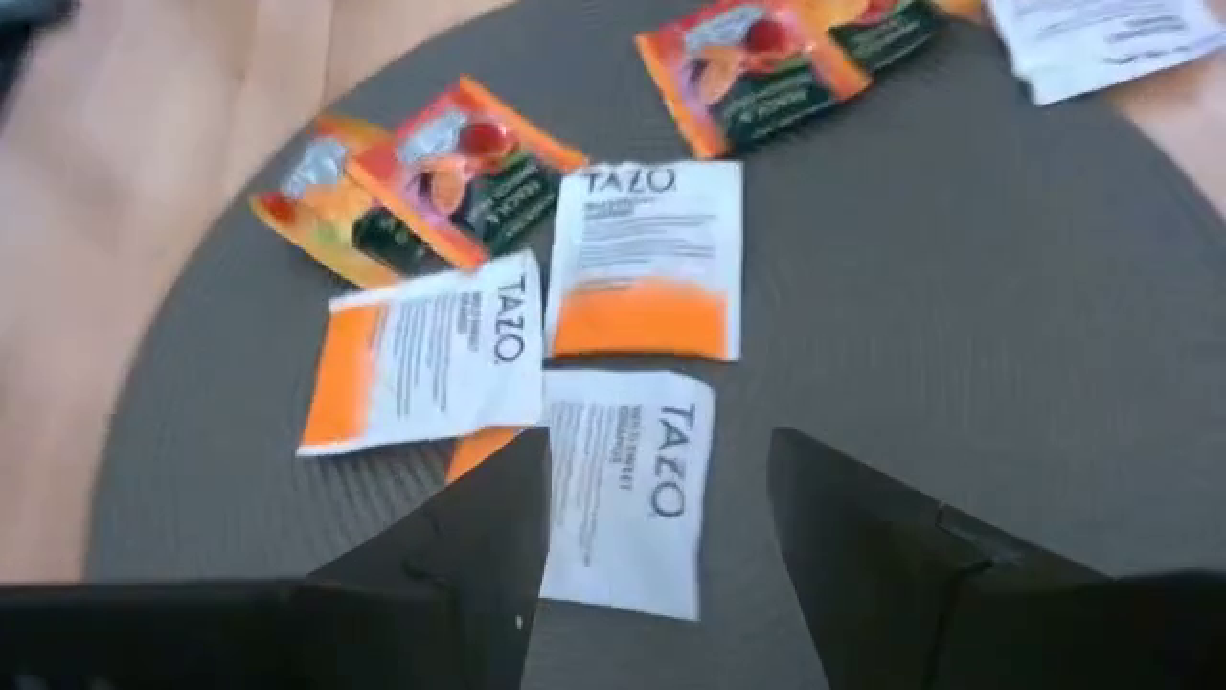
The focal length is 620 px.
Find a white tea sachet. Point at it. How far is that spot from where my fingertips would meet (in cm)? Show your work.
Where the fingertips would meet: at (668, 455), depth ≈ 10.9 cm
White tea sachet: at (621, 487), depth ≈ 17.8 cm
Forward = object depth - fingertip depth = 17.8 - 10.9 = 6.9 cm
Right of the fingertips ≈ -0.7 cm
Down from the fingertips ≈ 2.1 cm
Straight-line distance = √(forward² + right² + down²) = √(6.9² + (-0.7)² + 2.1²) = 7.2 cm
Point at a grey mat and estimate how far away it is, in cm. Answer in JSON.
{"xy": [997, 305], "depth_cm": 18.2}
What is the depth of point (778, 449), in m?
0.10
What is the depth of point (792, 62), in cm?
23.5
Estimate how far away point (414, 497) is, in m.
0.19
